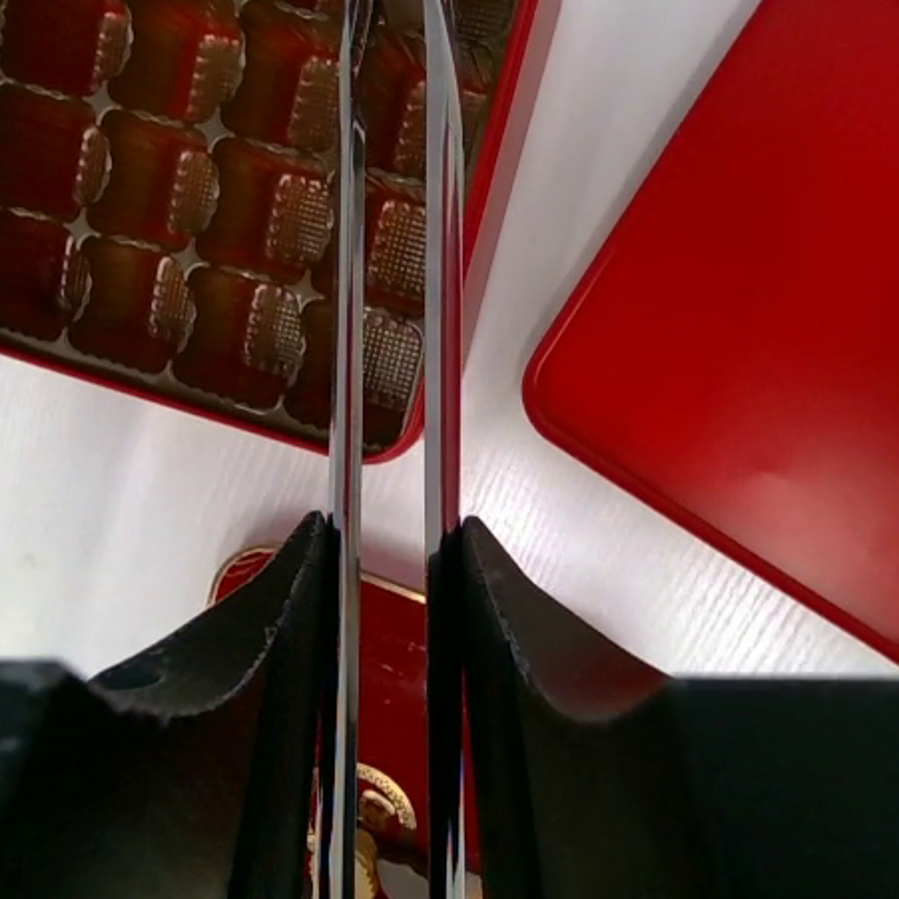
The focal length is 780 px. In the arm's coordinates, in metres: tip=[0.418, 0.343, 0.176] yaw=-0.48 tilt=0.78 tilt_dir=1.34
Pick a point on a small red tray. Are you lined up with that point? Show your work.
Small red tray: pixel (794, 355)
Where the gripper would land if lowered vertically: (498, 439)
Gap right in the image ≈ 0.102 m
Gap up in the image ≈ 0.034 m
Image right, in the arm's axes = (cos(yaw), sin(yaw)) = (cos(-0.48), sin(-0.48)) = (0.887, -0.462)
Image up, in the arm's axes = (-sin(yaw), cos(yaw)) = (0.462, 0.887)
Move = gap right × image right + gap up × image up = 0.102 × (0.887, -0.462) + 0.034 × (0.462, 0.887) = (0.106, -0.017) m
New position = tip + move = (0.418, 0.343) + (0.106, -0.017) = (0.524, 0.326) m
Distance to move = √(0.106² + (-0.017)²) = 0.107 m
Lined up (within 0.02 m)? 0.107 ≥ 0.02, so no
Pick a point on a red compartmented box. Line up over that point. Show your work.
Red compartmented box: pixel (142, 210)
Where the gripper would land if lowered vertically: (498, 439)
Gap right in the image ≈ -0.127 m
Gap up in the image ≈ 0.084 m
Image right, in the arm's axes = (cos(yaw), sin(yaw)) = (cos(-0.48), sin(-0.48)) = (0.887, -0.462)
Image up, in the arm's axes = (-sin(yaw), cos(yaw)) = (0.462, 0.887)
Move = gap right × image right + gap up × image up = -0.127 × (0.887, -0.462) + 0.084 × (0.462, 0.887) = (-0.074, 0.133) m
New position = tip + move = (0.418, 0.343) + (-0.074, 0.133) = (0.344, 0.476) m
Distance to move = √((-0.074)² + 0.133²) = 0.152 m
Already lined up (within 0.02 m)? 0.152 ≥ 0.02, so no
